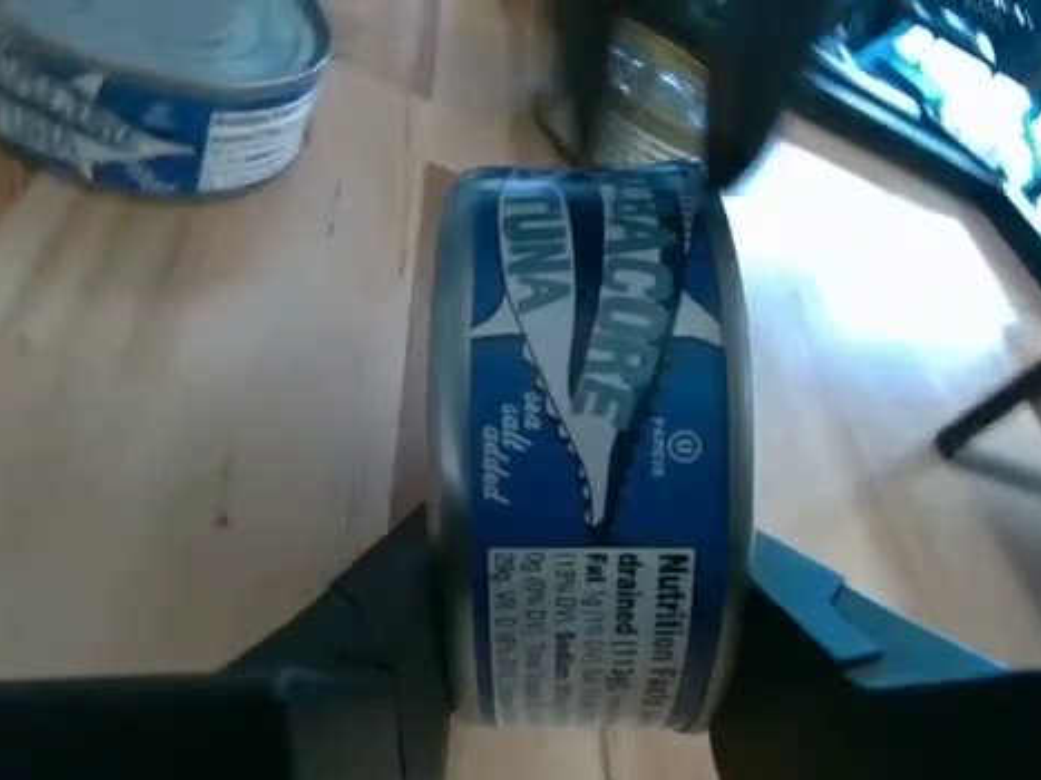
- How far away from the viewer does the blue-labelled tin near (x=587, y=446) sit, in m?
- 0.074 m
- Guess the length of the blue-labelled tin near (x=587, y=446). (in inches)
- 2.6 in
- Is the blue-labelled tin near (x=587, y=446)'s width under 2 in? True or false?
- true
